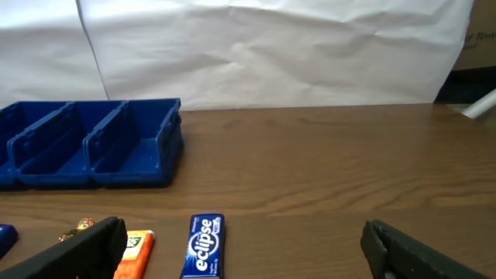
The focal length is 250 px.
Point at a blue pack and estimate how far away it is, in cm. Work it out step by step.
Pixel: (204, 263)
Endpoints: (187, 245), (223, 246)
Size in the image = √((223 - 187)² + (246 - 245)²) = 36 px
True size ≈ 3.7 cm
Distance = focal length · true size / size in the image = 250 · 3.7 / 36 = 25.7 cm
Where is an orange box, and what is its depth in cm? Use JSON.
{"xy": [132, 267], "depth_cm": 25.1}
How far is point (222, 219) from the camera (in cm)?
29.4
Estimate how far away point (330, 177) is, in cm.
39.2
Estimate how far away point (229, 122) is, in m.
0.567
